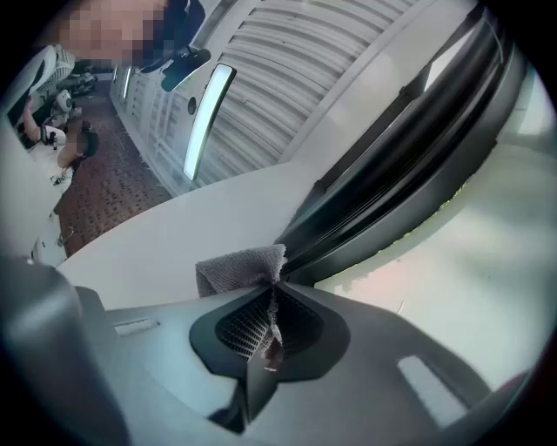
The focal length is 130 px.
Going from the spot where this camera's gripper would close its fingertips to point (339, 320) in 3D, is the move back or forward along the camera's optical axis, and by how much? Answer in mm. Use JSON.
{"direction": "back", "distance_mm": 53}

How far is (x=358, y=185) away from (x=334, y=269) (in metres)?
0.14

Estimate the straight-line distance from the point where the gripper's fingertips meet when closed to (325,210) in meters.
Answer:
0.12

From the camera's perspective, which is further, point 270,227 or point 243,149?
point 243,149

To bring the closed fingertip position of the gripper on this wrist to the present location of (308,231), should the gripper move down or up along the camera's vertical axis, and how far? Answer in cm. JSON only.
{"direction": "up", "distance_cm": 3.6}

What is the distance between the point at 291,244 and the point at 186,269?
0.667ft

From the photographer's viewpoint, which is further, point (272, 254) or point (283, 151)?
point (283, 151)

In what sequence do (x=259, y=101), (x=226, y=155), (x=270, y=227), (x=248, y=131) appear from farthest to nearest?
1. (x=226, y=155)
2. (x=248, y=131)
3. (x=259, y=101)
4. (x=270, y=227)

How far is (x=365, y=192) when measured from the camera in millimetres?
140

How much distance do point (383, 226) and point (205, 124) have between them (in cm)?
158.2

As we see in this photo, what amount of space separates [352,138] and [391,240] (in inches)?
38.30

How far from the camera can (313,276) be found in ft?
0.76

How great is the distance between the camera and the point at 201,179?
1857 mm

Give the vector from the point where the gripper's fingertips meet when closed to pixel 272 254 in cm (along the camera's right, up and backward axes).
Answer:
(0.3, 2.3, -0.6)

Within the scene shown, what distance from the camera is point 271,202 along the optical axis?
0.51 metres

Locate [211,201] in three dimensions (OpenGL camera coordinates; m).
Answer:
(-0.183, 0.052, -0.343)

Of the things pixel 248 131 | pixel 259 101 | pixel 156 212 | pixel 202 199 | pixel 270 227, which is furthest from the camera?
pixel 248 131

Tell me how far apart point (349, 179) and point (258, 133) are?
1476 mm

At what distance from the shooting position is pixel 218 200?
361 mm

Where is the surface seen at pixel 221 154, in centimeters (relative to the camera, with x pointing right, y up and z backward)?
(-74.3, 88.3, -158.6)

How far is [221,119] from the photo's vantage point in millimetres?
1337

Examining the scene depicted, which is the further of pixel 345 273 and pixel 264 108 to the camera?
pixel 264 108

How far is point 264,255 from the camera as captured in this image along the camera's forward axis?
4.40 inches

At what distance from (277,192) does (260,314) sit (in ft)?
1.76

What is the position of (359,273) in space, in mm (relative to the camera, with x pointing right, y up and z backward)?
(123, -80, -170)

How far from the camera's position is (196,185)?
72.16 inches

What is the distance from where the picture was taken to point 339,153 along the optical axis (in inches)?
34.62
